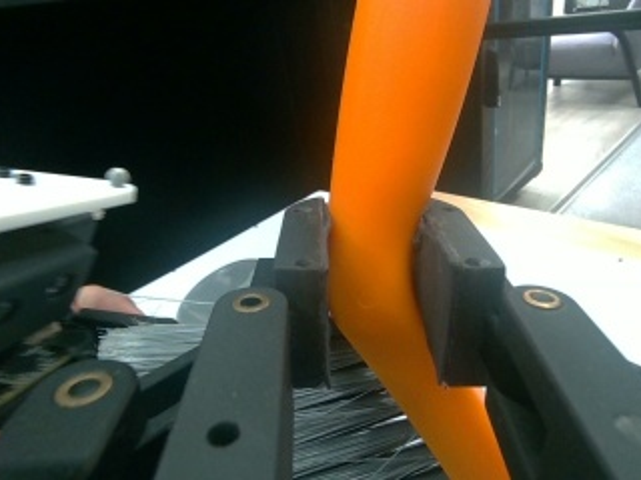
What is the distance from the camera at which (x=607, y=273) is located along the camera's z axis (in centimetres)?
37.7

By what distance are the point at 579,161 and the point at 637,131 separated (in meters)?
0.580

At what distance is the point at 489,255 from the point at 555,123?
10.275 ft

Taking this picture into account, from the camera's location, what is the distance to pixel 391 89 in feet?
0.255

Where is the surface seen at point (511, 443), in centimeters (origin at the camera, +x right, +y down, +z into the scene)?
(3.0, 3.2, 6.6)

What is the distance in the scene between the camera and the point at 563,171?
2.092 meters

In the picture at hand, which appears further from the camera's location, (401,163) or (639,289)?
(639,289)

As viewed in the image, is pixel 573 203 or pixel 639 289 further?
pixel 573 203

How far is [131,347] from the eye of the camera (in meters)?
0.158

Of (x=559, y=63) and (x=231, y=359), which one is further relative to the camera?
(x=559, y=63)

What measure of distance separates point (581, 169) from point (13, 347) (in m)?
2.409

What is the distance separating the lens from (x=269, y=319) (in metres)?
0.067

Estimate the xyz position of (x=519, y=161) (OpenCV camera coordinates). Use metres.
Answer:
(0.827, -0.328, 1.768)

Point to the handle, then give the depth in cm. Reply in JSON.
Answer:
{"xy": [393, 201], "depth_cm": 8.8}

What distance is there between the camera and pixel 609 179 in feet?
6.409

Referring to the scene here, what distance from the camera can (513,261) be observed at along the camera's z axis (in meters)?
0.417

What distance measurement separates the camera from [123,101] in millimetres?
914
